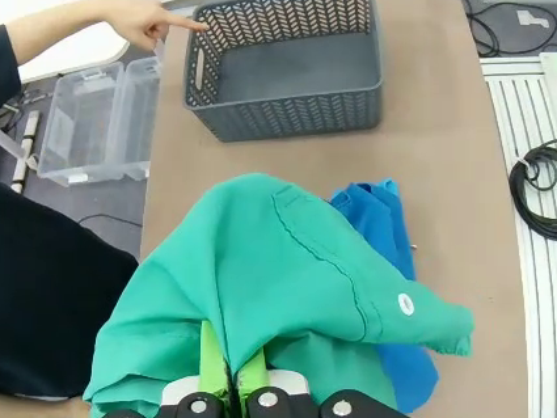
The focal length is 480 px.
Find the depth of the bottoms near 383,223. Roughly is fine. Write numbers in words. six hundred twenty millimetres
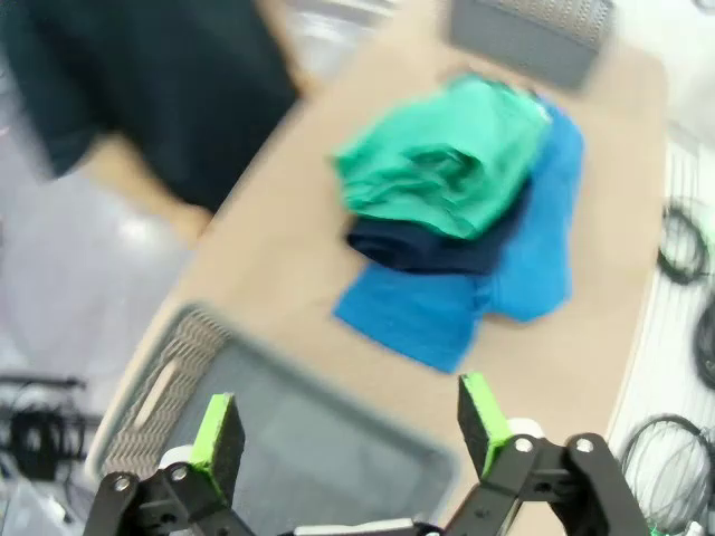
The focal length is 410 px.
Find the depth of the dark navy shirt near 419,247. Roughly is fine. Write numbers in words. three hundred eighty-nine millimetres
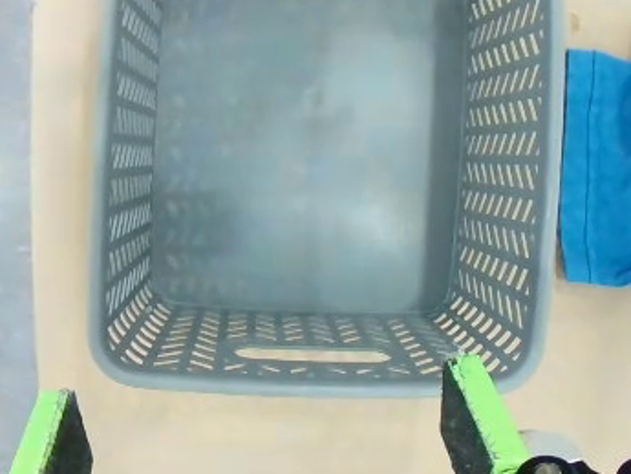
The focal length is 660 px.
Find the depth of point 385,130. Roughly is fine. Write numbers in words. four hundred twenty-three millimetres
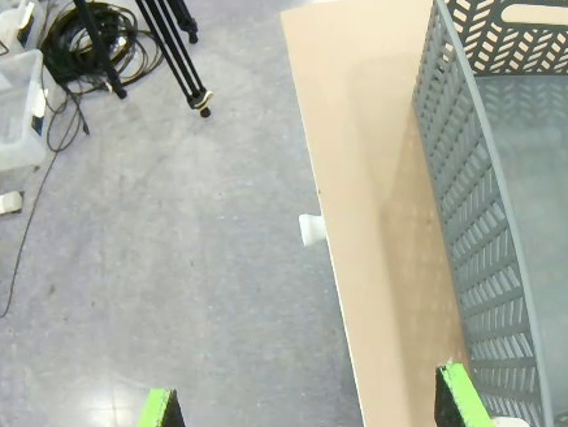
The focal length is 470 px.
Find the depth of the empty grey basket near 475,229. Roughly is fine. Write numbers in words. two hundred sixty-four millimetres
